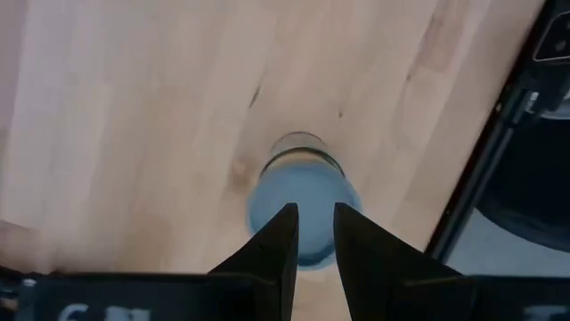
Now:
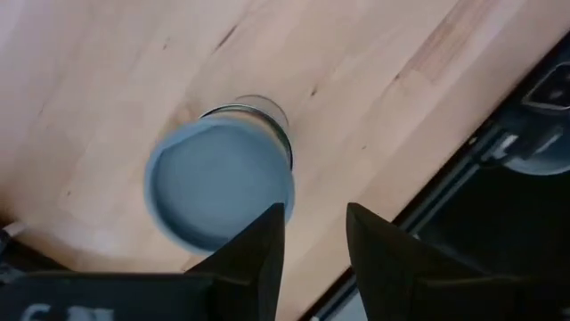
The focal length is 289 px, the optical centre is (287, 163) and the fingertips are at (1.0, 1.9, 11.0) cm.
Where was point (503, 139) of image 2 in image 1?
[528, 97]
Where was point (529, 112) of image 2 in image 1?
[543, 67]
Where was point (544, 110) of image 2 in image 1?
[556, 61]
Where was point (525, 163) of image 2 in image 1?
[556, 113]
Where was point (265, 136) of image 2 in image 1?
[322, 166]
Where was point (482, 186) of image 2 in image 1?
[524, 146]
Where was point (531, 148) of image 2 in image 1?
[556, 99]
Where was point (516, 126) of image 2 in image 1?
[534, 83]
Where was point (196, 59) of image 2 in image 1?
[236, 121]
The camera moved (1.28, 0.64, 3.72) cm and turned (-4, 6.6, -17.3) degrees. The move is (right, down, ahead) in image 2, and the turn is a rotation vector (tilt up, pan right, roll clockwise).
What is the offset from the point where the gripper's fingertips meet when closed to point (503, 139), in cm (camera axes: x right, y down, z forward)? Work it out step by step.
Match in image 1: (528, 97)
Lens distortion: small
Without the rotation = (528, 97) rotated by (4, -6.6, 17.3) degrees = (489, 147)
Disparity in x = 489 - 503 = -14 px
Pixels from centre = 489 - 287 = 202 px
Depth = (focal length * move right - pixels from centre * move ahead) / disparity = (289 * 1.28 - 202 * 3.72) / (-14) = (369.92 - 751.44) / (-14) = -381.52 / (-14) = 27.3 cm
Right of the camera ≈ 20.7 cm
Down from the camera ≈ -2.3 cm
Offset = (right, down, depth) - fingertips = (20.7, -2.3, 27.3) - (1.0, 1.9, 11.0) = (19.7, -4.2, 16.3) cm
Is that point where the fingertips would close? no
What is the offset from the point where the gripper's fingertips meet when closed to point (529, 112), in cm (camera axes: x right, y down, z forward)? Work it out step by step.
Match in image 1: (543, 67)
Lens distortion: small
Without the rotation = (543, 67) rotated by (4, -6.6, 17.3) degrees = (510, 125)
Disparity in x = 510 - 529 = -19 px
Pixels from centre = 510 - 287 = 223 px
Depth = (focal length * move right - pixels from centre * move ahead) / disparity = (289 * 1.28 - 223 * 3.72) / (-19) = (369.92 - 829.56) / (-19) = -459.64 / (-19) = 24.2 cm
Right of the camera ≈ 20.6 cm
Down from the camera ≈ -4.3 cm
Offset = (right, down, depth) - fingertips = (20.6, -4.3, 24.2) - (1.0, 1.9, 11.0) = (19.6, -6.2, 13.2) cm
Is that point where the fingertips would close? no
